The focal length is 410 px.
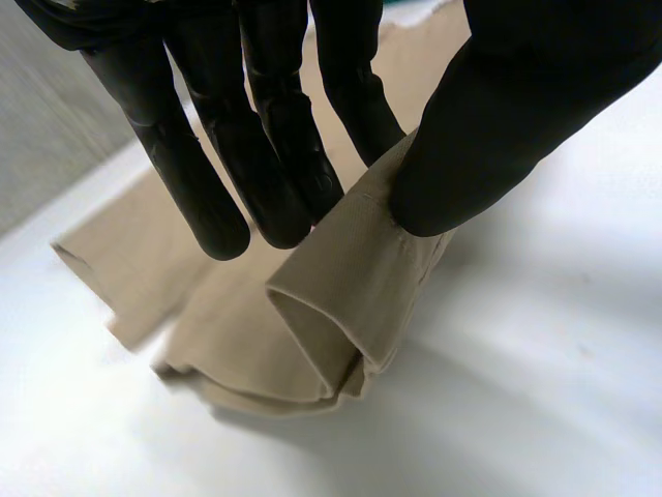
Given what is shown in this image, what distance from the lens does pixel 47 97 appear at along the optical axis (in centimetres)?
64.4

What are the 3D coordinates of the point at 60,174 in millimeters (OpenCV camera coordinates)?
(-460, -131, 682)

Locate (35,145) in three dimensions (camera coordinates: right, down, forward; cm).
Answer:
(-47.8, -17.2, 64.9)

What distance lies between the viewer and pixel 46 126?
2.141 feet

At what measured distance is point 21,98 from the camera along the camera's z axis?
24.54 inches

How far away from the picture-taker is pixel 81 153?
695 millimetres

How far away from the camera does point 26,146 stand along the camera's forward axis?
641mm

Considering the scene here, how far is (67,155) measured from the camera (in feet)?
2.236

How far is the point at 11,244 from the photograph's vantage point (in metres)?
0.582

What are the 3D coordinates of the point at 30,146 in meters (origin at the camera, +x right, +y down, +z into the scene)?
(-0.484, -0.169, 0.645)

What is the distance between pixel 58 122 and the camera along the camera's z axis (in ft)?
2.170

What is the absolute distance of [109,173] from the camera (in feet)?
2.165
